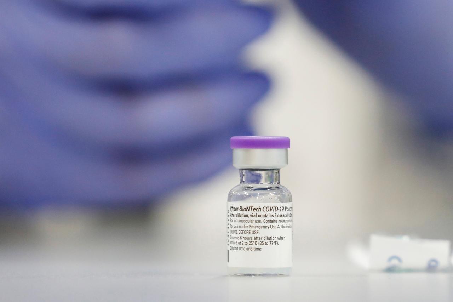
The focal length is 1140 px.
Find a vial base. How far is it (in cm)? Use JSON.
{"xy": [258, 271], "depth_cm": 29.0}
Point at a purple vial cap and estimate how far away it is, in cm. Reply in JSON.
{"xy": [259, 142], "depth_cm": 28.8}
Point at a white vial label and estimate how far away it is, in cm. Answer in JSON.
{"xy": [260, 234], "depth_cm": 28.8}
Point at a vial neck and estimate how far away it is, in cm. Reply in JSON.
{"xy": [259, 176], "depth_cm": 29.4}
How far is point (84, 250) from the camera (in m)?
0.365
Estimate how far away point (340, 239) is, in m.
0.374
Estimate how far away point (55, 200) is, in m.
0.386
